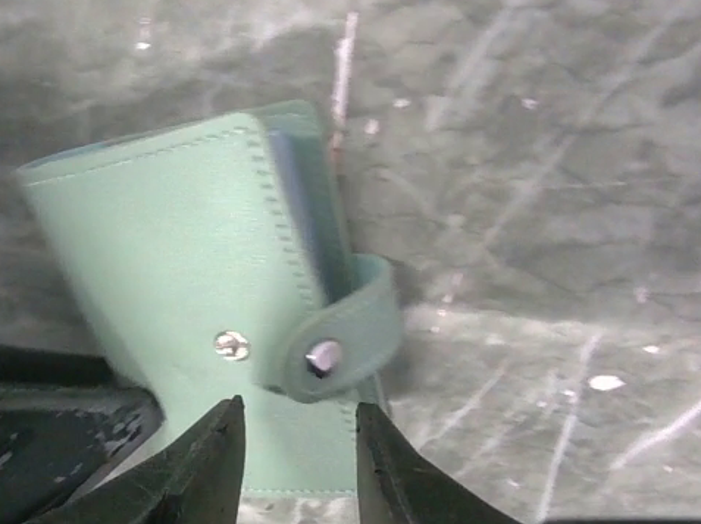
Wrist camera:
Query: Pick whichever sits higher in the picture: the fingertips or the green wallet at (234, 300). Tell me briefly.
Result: In the picture, the green wallet at (234, 300) appears higher than the fingertips.
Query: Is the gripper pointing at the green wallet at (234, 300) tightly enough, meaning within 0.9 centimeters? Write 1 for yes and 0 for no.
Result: 0
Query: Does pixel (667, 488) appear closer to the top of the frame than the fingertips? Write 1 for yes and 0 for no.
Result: 0.
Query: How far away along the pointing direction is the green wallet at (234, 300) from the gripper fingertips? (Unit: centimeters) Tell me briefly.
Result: The gripper's remaining advance to be level with the green wallet at (234, 300) is 2.0 centimeters.
